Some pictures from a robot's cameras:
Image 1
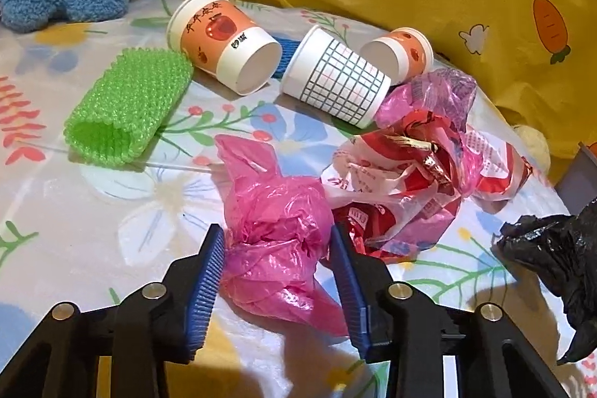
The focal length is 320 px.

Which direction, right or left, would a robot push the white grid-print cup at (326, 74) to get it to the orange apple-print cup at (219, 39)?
left

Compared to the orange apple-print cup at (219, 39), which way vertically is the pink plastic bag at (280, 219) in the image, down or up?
down

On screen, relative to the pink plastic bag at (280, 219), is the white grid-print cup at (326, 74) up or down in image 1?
up

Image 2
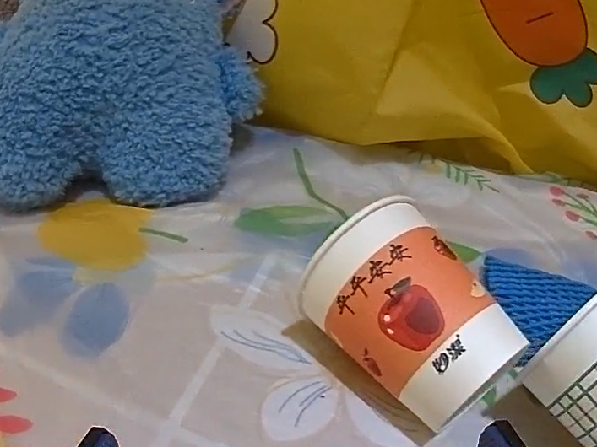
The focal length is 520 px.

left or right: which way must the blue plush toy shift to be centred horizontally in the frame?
right

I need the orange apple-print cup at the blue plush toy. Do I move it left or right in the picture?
left

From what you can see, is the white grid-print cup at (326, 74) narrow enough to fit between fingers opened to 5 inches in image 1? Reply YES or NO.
YES

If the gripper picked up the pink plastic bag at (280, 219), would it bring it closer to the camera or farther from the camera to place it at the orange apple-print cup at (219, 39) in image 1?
farther

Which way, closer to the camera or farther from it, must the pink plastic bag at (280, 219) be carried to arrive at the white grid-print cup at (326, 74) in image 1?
farther

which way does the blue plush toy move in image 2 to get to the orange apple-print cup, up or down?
down

